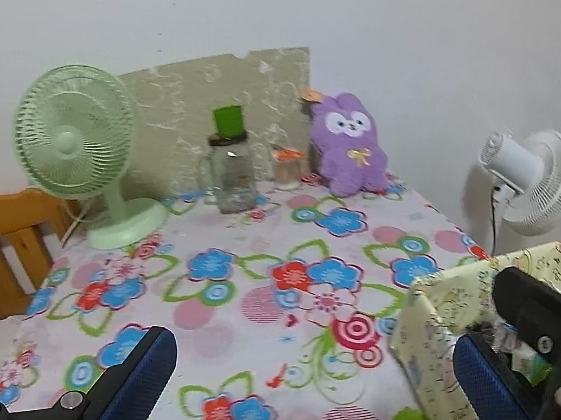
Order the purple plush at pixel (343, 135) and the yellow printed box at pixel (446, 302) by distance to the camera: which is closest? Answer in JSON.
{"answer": "yellow printed box"}
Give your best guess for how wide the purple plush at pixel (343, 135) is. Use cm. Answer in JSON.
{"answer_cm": 11.9}
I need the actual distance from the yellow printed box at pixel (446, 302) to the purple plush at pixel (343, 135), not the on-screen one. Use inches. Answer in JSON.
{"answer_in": 16.8}
